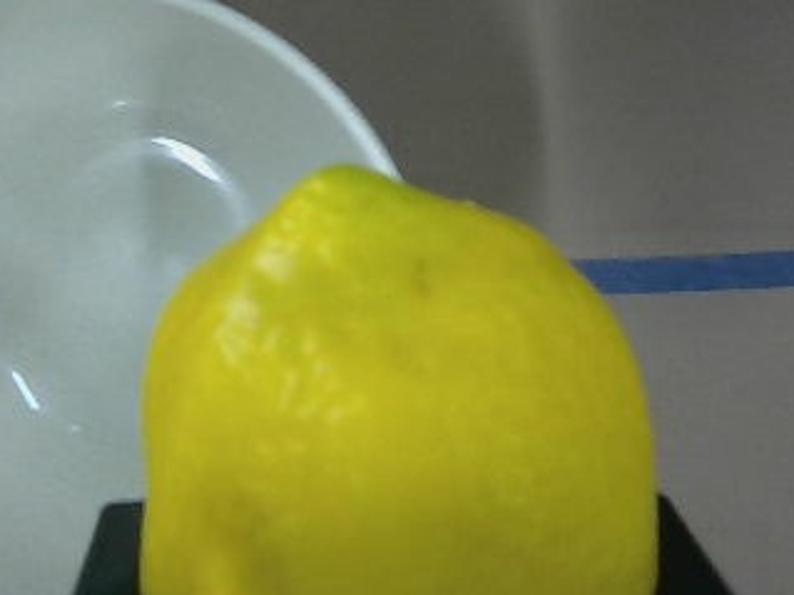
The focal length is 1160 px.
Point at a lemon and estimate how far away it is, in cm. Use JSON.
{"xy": [399, 526], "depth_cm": 11.8}
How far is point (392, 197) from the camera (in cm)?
13.4
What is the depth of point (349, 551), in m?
0.12
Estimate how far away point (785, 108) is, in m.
0.30
